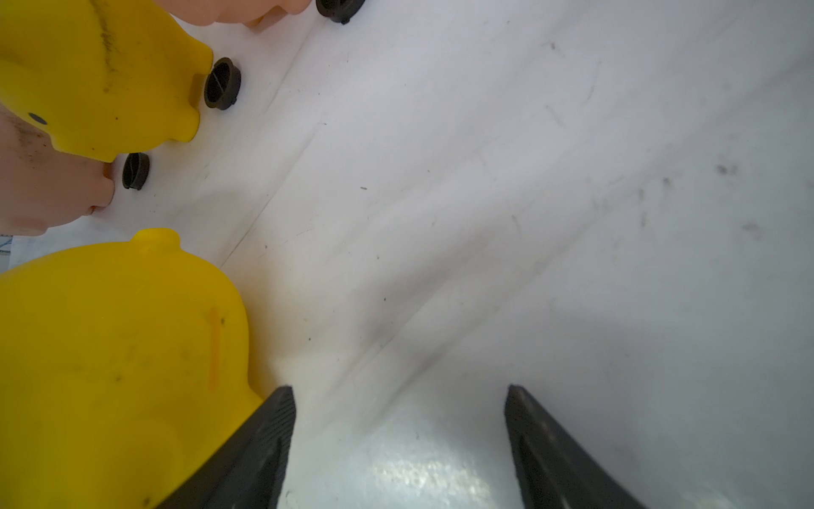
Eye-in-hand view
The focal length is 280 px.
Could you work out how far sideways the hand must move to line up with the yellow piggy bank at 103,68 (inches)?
Close to 6.9in left.

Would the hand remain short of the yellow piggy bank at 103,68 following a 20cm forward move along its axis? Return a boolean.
false

